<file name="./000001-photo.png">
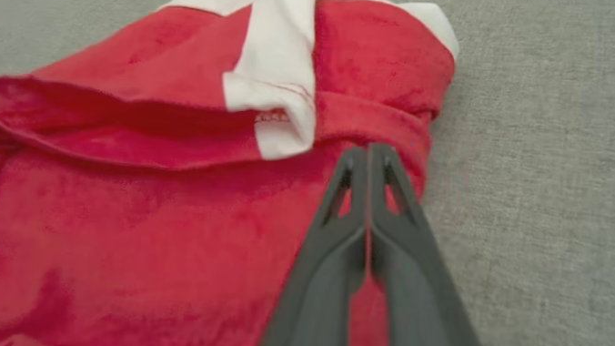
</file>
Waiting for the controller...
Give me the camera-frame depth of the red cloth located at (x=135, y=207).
13 cm
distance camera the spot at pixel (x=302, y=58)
14 cm
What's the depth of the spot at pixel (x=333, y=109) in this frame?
13 cm
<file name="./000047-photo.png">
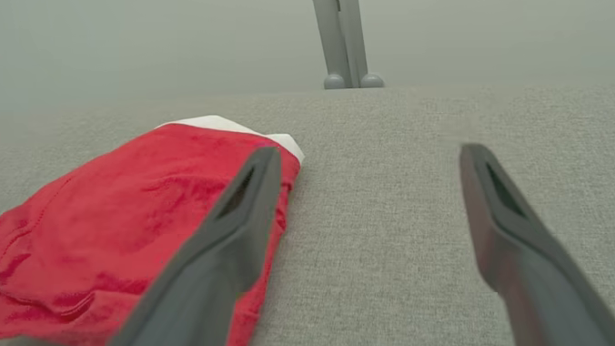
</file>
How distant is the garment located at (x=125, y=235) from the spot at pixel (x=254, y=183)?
20 cm
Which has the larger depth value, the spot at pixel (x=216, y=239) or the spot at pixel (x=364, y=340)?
the spot at pixel (x=364, y=340)
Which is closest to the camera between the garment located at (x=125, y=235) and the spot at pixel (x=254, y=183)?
the spot at pixel (x=254, y=183)
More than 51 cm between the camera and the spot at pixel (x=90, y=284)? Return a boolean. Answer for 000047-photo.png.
false
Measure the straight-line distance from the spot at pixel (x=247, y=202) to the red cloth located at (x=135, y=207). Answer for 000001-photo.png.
3 cm
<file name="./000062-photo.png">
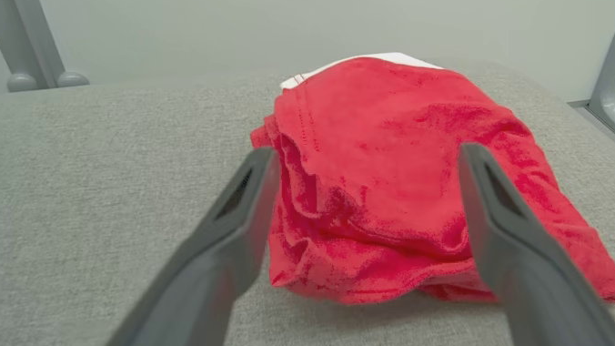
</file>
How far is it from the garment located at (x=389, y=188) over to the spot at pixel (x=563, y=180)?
14 cm
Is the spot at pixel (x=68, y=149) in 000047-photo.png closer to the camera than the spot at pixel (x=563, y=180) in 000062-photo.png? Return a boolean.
false
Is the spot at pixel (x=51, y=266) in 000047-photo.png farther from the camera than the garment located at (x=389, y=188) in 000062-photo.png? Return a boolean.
true
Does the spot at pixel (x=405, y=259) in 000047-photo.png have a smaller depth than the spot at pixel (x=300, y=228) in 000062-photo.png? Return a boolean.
false
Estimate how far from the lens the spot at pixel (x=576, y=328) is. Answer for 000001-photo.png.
12 cm
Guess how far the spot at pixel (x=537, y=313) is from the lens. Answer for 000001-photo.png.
12 cm
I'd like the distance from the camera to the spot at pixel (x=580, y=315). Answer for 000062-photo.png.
7 cm
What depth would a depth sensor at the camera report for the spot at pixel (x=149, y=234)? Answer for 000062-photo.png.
24 cm
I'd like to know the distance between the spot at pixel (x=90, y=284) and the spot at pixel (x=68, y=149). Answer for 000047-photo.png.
26 cm
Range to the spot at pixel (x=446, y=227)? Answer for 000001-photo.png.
14 cm
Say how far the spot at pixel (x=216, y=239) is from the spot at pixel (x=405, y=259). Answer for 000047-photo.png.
20 cm
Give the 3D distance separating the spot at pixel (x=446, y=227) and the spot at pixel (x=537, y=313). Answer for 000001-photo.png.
4 cm
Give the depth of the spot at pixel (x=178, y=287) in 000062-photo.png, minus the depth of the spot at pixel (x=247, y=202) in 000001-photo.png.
-5 cm
